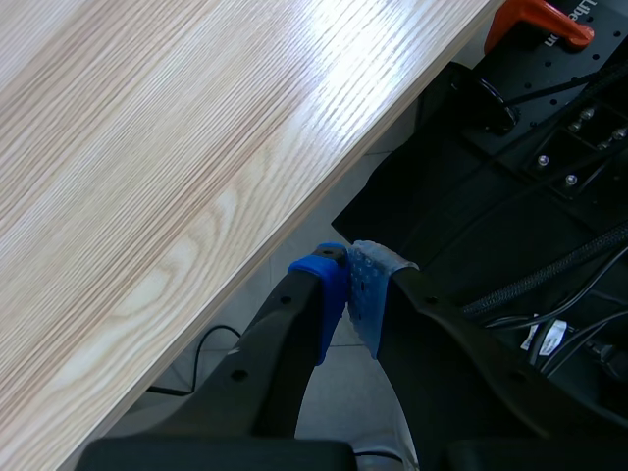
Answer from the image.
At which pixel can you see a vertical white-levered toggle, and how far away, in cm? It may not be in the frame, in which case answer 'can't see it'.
can't see it
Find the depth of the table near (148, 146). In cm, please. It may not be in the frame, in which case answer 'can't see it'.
Looks like 20.9cm.
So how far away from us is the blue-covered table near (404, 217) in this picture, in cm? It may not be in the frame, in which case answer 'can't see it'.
can't see it
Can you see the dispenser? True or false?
False.
